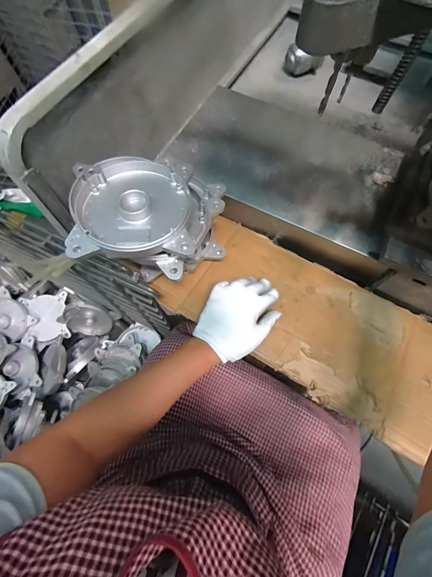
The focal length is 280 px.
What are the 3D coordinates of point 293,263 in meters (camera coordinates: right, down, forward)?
(0.139, -0.045, 0.498)

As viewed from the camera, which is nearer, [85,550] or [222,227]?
[85,550]

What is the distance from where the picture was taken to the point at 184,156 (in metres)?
0.512

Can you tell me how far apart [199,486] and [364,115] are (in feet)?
3.050

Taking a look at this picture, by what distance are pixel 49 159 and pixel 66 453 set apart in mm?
374

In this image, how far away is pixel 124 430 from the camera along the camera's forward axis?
346 millimetres

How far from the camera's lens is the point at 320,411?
602mm

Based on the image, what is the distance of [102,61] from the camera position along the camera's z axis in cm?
36.6

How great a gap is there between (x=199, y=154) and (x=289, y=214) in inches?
8.06

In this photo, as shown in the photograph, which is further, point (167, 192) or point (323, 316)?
point (323, 316)

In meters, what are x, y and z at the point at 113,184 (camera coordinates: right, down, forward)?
(-0.137, -0.139, 0.371)

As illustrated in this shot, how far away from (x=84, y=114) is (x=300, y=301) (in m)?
0.436

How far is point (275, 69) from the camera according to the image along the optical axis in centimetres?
81.9

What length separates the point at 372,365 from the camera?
0.428 meters

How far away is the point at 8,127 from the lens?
303 mm

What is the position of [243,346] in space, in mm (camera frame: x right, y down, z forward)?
(40, 87, 414)

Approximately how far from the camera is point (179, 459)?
433 millimetres

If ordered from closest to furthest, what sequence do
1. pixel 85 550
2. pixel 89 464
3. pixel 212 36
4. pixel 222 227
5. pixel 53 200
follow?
pixel 85 550 → pixel 89 464 → pixel 53 200 → pixel 222 227 → pixel 212 36

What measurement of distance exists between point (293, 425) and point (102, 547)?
0.448 meters

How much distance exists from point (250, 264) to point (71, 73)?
0.363 metres

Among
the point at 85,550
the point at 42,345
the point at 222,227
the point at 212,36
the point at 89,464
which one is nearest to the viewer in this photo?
the point at 85,550

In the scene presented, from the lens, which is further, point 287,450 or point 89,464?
point 287,450

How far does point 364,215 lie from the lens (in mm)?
474
